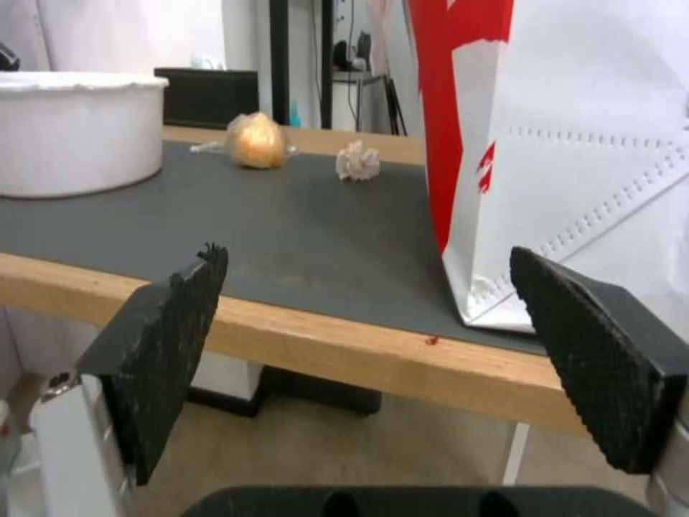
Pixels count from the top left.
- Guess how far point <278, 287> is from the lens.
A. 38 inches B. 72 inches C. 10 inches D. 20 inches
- C
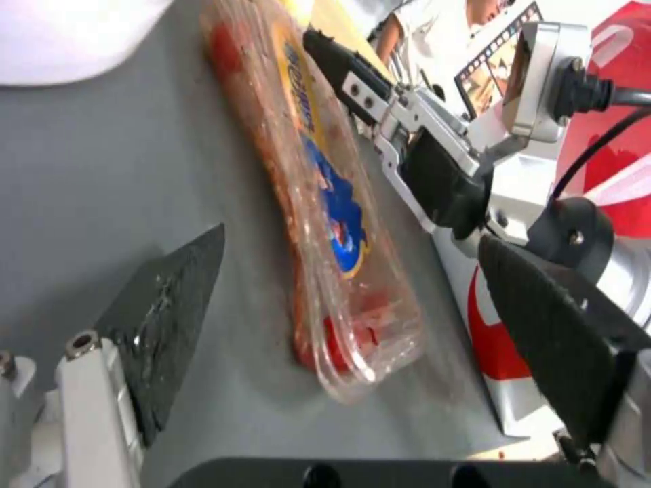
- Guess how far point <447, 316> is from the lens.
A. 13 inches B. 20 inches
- A
